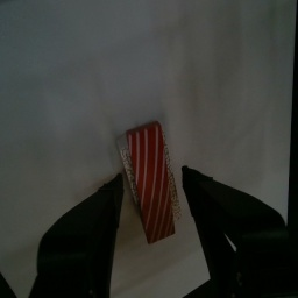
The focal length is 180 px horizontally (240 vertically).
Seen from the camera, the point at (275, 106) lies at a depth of 203 mm.
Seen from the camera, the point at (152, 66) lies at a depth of 161 mm.
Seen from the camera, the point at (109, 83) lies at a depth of 156 mm.
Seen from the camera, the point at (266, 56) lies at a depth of 184 mm.
